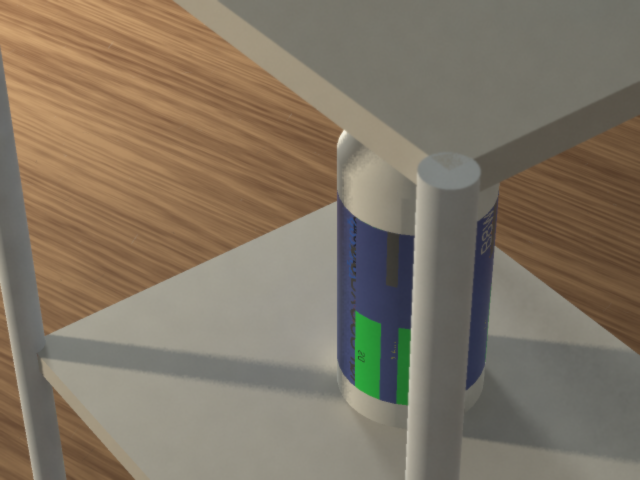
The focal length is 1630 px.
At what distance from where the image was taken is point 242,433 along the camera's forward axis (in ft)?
2.442

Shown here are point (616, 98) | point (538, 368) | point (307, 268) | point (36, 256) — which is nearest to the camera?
point (616, 98)

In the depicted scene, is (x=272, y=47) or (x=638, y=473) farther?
(x=638, y=473)

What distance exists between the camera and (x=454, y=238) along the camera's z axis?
433 mm

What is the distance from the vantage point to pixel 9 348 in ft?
4.007

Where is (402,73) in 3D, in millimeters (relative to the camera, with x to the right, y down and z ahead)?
(24, -48, 466)

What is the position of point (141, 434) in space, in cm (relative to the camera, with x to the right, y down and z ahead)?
(-8.2, 8.9, 74.4)

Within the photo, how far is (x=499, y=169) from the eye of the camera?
44.3 centimetres

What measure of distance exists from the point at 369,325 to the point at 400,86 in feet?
0.876

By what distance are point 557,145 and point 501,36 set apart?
0.148 ft

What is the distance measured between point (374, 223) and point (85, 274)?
0.645 m

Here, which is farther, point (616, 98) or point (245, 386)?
point (245, 386)

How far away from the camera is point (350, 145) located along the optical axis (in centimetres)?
67.9

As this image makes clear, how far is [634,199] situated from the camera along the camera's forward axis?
1359 mm

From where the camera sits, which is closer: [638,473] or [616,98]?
[616,98]

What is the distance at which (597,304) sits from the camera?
1256mm

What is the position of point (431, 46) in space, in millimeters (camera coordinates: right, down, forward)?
(33, -57, 477)

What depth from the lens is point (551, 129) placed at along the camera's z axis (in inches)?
17.64

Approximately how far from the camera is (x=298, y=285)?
0.825 metres

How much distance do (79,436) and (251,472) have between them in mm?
448

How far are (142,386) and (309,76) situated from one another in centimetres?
33.1

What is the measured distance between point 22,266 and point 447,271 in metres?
0.357

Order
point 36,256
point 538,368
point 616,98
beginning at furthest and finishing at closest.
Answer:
point 36,256 > point 538,368 > point 616,98
